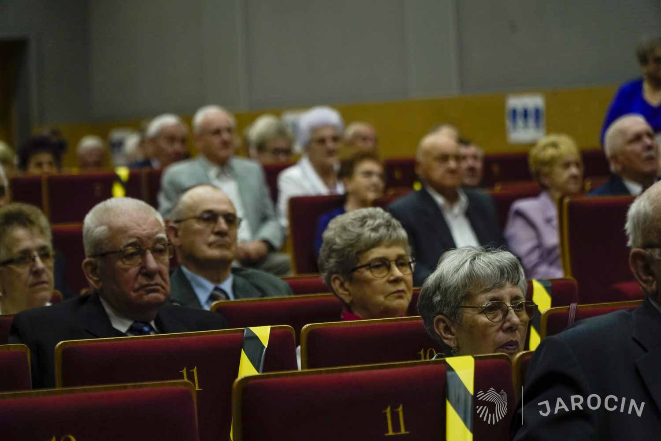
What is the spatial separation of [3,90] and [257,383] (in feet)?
49.8

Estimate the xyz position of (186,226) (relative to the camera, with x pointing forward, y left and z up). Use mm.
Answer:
(6580, 536, -20)

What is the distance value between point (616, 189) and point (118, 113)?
10731 millimetres

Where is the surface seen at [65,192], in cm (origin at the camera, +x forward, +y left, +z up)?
(981, 146, 15)

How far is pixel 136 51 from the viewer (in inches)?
694

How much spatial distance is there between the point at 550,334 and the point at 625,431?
115 cm

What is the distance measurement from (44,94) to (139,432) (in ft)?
49.2

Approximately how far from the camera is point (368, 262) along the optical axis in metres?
5.33

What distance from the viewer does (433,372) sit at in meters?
3.39

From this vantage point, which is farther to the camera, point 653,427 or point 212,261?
point 212,261

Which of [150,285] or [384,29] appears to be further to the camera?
[384,29]

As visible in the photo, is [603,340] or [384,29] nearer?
[603,340]

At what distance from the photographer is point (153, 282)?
16.8ft

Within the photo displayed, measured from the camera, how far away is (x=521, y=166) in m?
12.3

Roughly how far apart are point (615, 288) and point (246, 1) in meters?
9.93

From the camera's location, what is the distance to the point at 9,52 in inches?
704

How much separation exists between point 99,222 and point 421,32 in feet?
31.9

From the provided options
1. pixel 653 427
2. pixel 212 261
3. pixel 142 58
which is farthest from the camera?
pixel 142 58

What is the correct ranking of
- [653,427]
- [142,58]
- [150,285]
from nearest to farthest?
[653,427], [150,285], [142,58]

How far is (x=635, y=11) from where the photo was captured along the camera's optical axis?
44.2 feet

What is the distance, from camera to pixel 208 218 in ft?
21.5

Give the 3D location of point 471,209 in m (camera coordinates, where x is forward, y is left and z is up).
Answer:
(8.06, -0.64, 0.05)

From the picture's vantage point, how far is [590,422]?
9.87 feet
